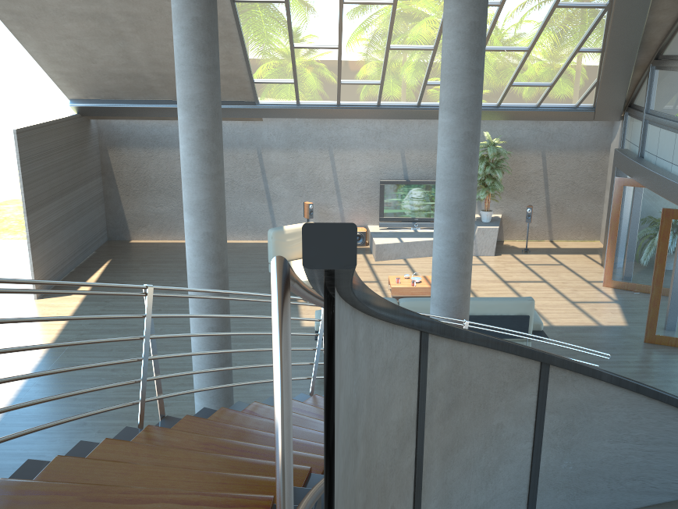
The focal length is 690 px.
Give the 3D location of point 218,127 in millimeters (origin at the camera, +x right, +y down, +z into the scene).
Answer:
(-1059, -1119, 6142)

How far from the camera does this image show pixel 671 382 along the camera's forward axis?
862 centimetres

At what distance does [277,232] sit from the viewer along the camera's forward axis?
11.9 meters

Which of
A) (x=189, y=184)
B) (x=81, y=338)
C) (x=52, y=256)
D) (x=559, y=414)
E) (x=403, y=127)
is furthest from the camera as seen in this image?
(x=403, y=127)

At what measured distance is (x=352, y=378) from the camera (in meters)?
2.41

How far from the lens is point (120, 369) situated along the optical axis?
8987mm

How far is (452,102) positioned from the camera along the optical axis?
6023 mm

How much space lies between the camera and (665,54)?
11.0m

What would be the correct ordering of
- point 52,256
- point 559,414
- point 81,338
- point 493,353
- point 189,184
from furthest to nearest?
point 52,256 > point 81,338 > point 189,184 > point 559,414 > point 493,353

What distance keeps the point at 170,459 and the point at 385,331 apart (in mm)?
1070

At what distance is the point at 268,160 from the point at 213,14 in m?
8.77

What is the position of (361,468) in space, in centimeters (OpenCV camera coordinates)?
(9, 86, 278)

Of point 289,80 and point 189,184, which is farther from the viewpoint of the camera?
point 289,80

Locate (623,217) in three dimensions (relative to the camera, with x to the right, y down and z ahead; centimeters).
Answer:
(491, -64, 1178)

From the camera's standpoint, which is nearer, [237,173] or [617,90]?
[617,90]

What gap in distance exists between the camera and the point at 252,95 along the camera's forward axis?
1290 cm

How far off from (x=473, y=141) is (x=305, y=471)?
3.98m

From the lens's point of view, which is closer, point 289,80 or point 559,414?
point 559,414

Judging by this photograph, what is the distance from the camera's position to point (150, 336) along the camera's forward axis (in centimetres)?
364

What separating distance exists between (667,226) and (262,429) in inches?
292

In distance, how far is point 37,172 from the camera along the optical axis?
11.5 metres

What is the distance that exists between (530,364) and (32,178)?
30.0 feet

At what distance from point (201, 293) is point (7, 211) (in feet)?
42.8
